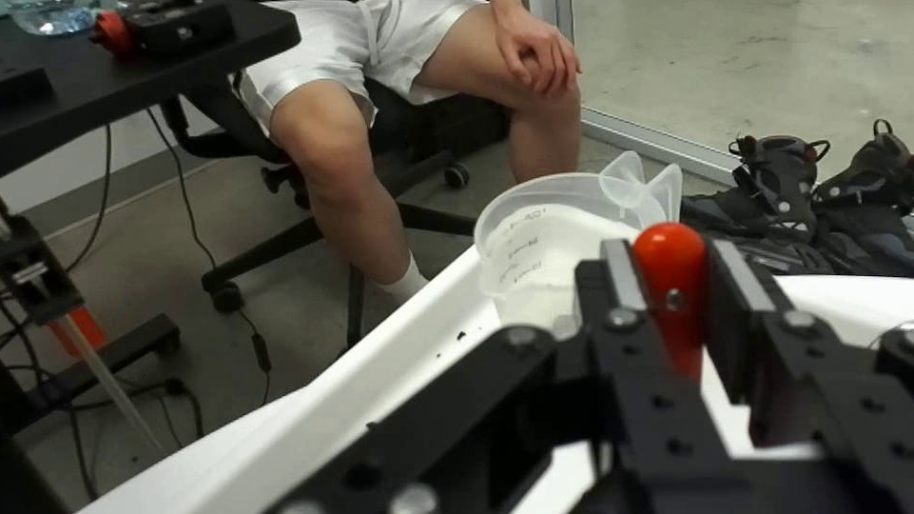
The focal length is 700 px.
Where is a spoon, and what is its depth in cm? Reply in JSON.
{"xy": [673, 278], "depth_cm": 16.0}
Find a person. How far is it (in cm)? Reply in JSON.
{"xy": [423, 27], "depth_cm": 111.5}
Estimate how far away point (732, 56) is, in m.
2.335
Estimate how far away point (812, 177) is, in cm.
145.4
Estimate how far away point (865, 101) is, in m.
2.000
